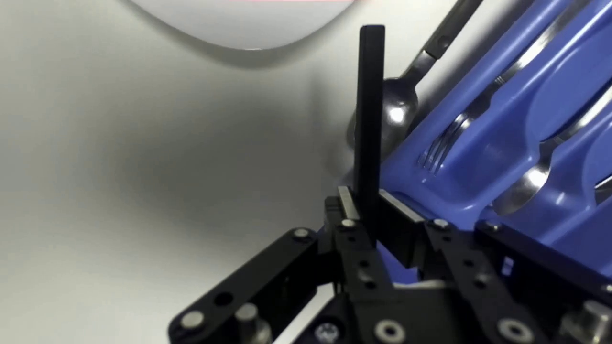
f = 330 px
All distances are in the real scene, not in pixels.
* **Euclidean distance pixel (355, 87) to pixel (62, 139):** 23cm
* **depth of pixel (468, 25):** 21cm
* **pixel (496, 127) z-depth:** 24cm
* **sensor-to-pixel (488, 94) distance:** 23cm
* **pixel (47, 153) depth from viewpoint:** 26cm
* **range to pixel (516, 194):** 26cm
